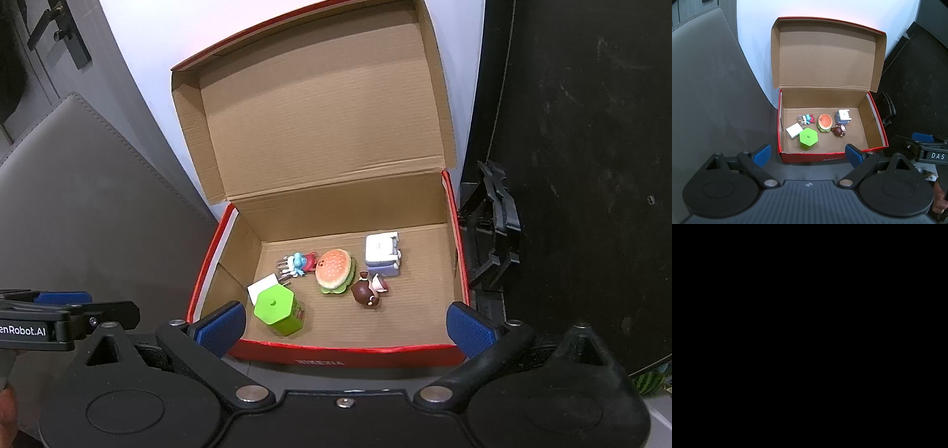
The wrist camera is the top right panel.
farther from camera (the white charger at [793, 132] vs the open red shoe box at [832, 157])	the white charger
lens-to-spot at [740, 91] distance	235 mm
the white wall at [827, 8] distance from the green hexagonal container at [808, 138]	369 mm
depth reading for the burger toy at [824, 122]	419 mm
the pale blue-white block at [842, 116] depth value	418 mm
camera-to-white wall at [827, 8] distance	256 mm
